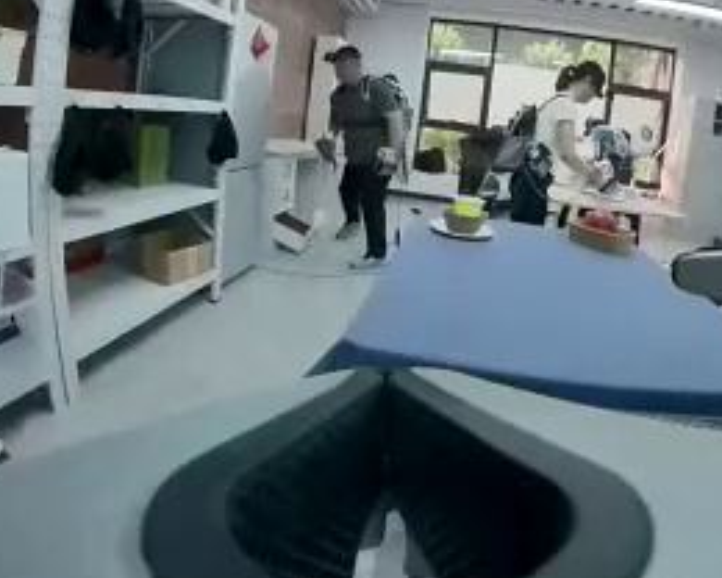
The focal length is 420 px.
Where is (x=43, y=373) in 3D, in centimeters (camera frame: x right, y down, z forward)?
(-101.4, 32.7, 122.9)

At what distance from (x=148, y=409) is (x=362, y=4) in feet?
16.211

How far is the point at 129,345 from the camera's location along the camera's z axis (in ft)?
5.845

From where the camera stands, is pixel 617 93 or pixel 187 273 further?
pixel 617 93

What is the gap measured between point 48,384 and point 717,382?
170.7cm

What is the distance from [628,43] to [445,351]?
5.982 metres

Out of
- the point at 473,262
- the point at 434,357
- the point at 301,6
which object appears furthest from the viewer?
the point at 301,6

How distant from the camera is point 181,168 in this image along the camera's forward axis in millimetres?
2032

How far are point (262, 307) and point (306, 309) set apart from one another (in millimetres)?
240

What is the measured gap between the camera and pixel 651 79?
434.7 centimetres

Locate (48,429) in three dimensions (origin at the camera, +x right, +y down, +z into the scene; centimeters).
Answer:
(-101.7, 51.8, 126.0)

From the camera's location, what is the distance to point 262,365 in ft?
6.052

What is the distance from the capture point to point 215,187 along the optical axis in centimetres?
200.6

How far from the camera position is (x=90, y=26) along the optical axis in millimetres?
946

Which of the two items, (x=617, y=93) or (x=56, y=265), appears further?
(x=617, y=93)

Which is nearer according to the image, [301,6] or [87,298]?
[87,298]

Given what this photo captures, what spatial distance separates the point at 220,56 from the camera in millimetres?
1793

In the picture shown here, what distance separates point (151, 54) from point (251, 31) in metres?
0.564

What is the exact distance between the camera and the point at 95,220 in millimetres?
1321

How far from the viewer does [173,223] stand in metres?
2.181

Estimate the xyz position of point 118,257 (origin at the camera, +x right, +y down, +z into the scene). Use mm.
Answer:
(-1276, -115, 2075)

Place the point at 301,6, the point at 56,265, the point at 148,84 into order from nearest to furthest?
1. the point at 56,265
2. the point at 148,84
3. the point at 301,6

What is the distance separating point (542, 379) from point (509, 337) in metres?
0.095
